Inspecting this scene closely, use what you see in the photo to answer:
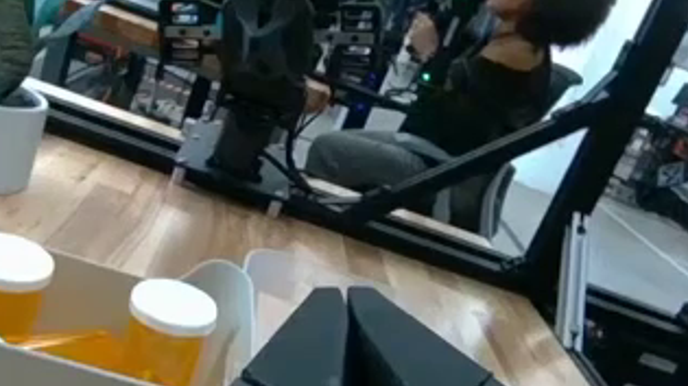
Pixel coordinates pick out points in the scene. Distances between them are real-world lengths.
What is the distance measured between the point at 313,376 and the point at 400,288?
0.642 meters

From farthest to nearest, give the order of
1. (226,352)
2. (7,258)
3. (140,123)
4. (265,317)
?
(140,123)
(265,317)
(226,352)
(7,258)

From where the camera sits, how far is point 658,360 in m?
0.865

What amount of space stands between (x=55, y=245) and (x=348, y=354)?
48.6cm

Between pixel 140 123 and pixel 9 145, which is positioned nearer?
pixel 9 145

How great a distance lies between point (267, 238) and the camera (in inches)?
27.42

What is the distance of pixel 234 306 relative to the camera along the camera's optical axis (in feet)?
1.251

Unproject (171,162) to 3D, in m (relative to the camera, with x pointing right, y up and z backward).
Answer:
(-0.190, 0.033, -0.763)

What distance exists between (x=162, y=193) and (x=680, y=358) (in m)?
0.637

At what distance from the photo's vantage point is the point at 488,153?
0.777 m

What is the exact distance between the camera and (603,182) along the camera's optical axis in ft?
2.632

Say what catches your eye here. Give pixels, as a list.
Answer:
- person (516, 42)

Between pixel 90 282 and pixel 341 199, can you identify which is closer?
pixel 90 282

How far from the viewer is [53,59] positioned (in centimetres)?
188.5

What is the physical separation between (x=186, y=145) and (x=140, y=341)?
463mm

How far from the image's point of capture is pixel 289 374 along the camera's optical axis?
0.245 ft

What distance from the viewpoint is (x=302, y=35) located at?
2.203ft

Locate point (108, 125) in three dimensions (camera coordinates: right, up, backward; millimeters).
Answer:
(-274, 78, -801)
